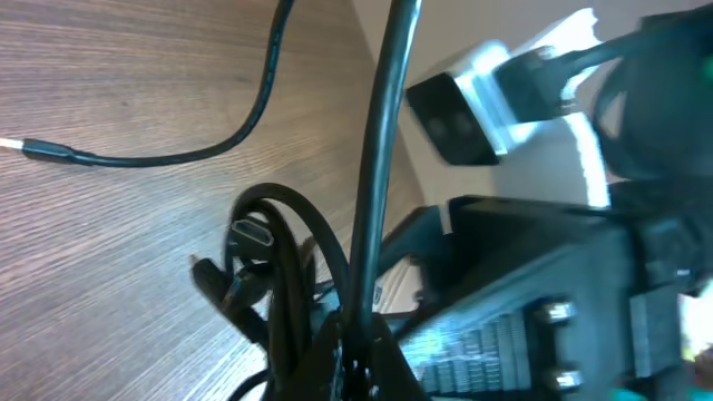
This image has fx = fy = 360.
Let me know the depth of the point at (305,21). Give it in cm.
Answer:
Approximately 54.0 cm.
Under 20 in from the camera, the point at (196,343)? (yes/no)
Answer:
yes
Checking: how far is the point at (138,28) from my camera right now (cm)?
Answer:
About 29.5 cm from the camera.
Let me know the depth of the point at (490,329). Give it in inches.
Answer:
4.1 in.
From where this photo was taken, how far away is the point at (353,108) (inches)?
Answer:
Around 24.1 in.
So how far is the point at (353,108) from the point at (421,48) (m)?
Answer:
They're about 0.212 m apart.
